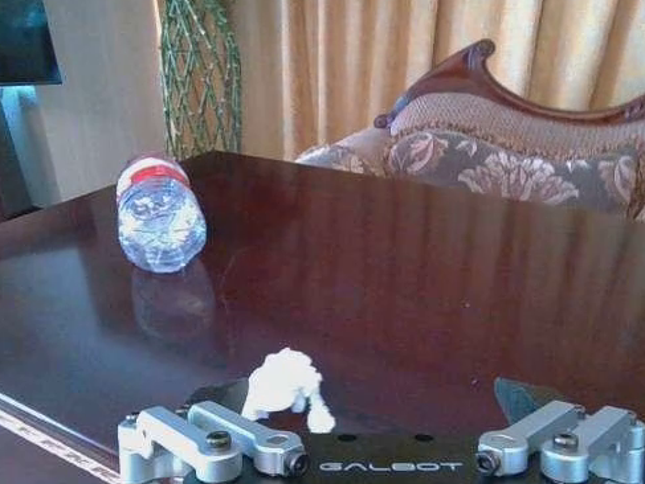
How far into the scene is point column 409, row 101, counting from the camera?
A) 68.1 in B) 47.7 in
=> A
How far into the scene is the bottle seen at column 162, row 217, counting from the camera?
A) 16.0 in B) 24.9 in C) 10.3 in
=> A
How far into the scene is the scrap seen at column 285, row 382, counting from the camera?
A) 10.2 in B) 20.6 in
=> A
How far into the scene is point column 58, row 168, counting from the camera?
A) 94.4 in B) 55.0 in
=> A
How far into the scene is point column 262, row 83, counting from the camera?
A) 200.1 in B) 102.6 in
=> B
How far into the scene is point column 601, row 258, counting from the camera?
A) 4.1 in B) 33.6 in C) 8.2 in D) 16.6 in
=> D
